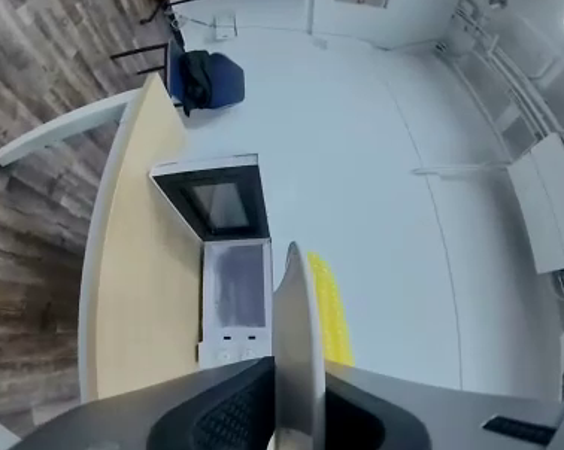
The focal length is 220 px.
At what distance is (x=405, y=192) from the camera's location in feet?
4.546

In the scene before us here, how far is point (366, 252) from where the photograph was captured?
1249 mm

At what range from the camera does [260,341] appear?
1.885ft

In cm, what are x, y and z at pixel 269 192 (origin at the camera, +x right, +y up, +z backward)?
(-7.7, 19.7, -137.3)

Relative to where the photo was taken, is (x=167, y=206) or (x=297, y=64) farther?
(x=297, y=64)

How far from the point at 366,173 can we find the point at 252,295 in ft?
3.745

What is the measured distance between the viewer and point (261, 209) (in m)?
0.569

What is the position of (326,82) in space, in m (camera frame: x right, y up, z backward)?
(0.369, 1.198, -1.733)

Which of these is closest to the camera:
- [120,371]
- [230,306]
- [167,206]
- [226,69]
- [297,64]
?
[120,371]

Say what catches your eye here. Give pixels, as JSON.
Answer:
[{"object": "plate", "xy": [297, 346]}, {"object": "corn", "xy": [327, 310]}]

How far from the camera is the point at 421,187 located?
140.6 cm

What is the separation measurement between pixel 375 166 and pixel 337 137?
0.324 metres

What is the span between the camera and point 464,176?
147.3 cm

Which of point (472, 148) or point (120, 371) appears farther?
point (472, 148)

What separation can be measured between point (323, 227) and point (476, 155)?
1.525 m

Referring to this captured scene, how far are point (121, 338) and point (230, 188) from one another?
363mm

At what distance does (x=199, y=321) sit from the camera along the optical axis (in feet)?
2.060

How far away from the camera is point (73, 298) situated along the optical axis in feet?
2.548
